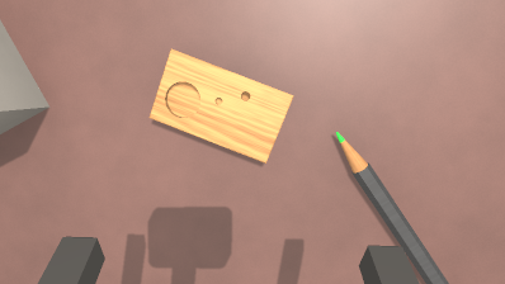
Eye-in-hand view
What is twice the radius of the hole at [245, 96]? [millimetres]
5
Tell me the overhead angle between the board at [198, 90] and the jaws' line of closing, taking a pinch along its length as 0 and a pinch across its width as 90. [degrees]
19
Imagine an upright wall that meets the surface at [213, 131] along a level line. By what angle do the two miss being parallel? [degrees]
90
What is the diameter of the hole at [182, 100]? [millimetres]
20
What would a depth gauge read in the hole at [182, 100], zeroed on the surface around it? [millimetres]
4
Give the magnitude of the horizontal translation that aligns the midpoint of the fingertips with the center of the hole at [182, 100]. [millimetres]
58
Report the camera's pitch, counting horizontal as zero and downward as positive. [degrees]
80
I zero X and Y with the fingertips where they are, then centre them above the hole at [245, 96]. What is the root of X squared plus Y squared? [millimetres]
48
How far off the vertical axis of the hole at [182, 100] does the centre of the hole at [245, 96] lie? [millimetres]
35
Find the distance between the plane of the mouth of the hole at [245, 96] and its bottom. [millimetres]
5
